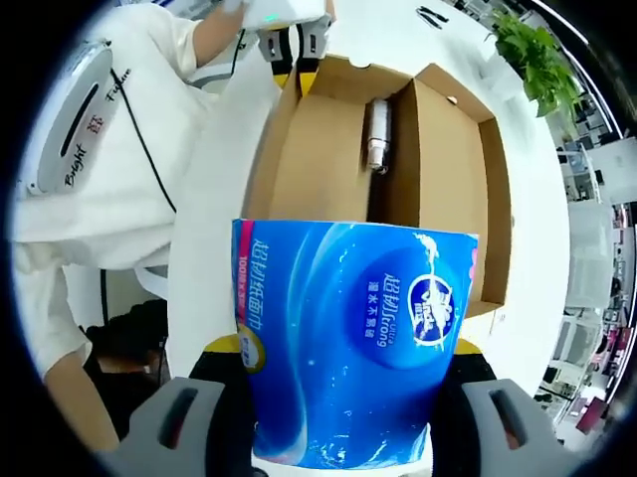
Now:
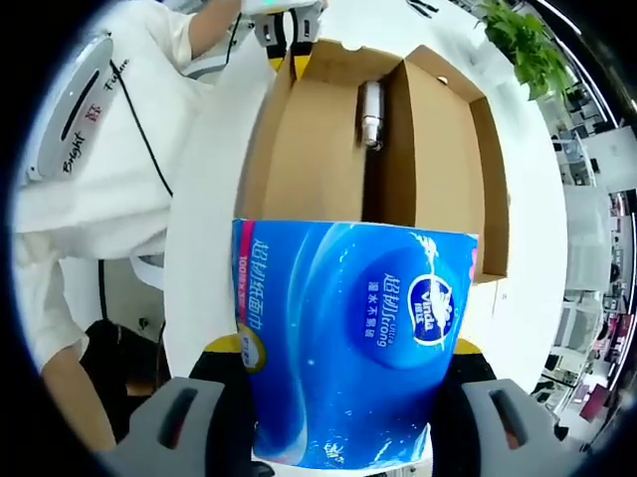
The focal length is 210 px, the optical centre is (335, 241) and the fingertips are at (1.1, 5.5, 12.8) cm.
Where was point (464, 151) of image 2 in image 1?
[470, 173]
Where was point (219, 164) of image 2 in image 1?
[223, 181]
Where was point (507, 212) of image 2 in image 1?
[509, 236]
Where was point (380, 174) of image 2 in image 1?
[385, 198]
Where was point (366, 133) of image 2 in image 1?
[372, 156]
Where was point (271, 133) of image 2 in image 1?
[277, 147]
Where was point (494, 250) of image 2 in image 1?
[494, 277]
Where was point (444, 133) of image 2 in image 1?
[451, 158]
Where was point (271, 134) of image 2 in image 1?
[277, 148]
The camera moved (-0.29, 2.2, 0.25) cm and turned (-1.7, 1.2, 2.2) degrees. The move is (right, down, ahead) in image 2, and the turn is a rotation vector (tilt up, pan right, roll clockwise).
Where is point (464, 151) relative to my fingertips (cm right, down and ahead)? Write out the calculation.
Same point in image 1: (470, 173)
Lens distortion: too large to triangulate
Estimated depth ≈ 22.9 cm
Right of the camera ≈ 17.6 cm
Down from the camera ≈ -12.4 cm
Offset = (right, down, depth) − fingertips = (17.6, -12.4, 22.9) − (1.1, 5.5, 12.8) = (16.5, -17.9, 10.1) cm
Would the fingertips close on that exact spot? no
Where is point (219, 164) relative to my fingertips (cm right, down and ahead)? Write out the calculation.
Same point in image 1: (223, 181)
Lens distortion: too large to triangulate
Estimated depth ≈ 23.6 cm
Right of the camera ≈ -15.6 cm
Down from the camera ≈ -10.4 cm
Offset = (right, down, depth) − fingertips = (-15.6, -10.4, 23.6) − (1.1, 5.5, 12.8) = (-16.7, -15.9, 10.8) cm
Would the fingertips close on that exact spot? no
